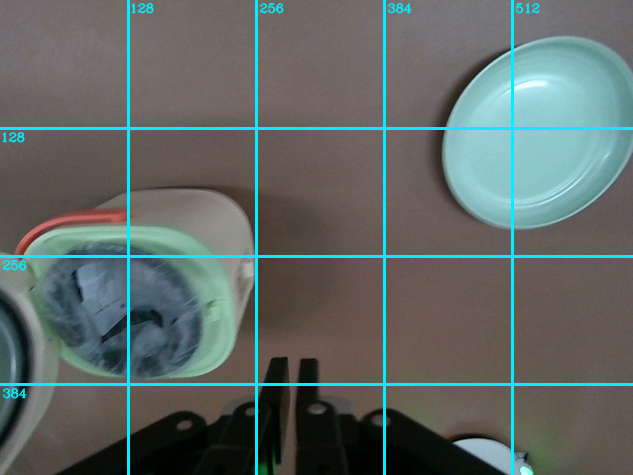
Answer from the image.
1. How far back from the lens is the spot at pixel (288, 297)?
About 0.519 metres
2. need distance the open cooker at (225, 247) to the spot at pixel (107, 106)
About 0.230 metres
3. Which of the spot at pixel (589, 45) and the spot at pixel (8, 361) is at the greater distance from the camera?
The spot at pixel (589, 45)
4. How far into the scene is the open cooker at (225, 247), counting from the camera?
About 0.359 metres
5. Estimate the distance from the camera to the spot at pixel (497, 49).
About 0.390 metres
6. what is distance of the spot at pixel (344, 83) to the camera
About 0.409 metres
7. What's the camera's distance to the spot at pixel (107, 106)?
About 0.428 metres
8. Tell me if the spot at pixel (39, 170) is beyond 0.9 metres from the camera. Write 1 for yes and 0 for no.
0
